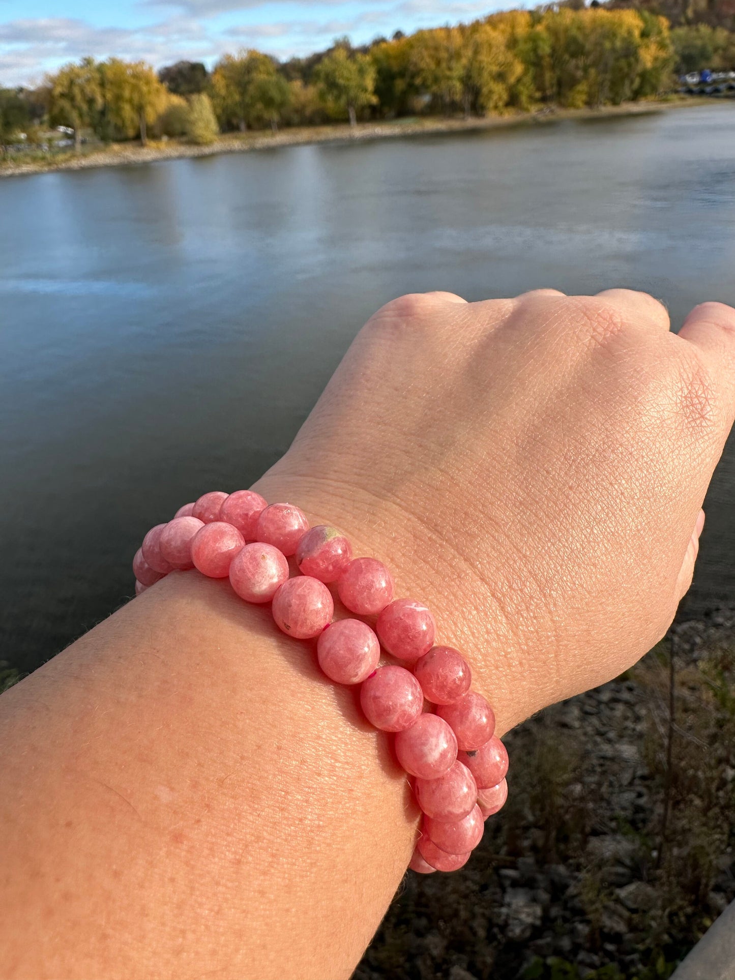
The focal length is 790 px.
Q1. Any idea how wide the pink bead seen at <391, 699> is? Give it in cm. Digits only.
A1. 1.0

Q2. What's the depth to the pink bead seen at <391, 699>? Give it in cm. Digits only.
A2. 11.9

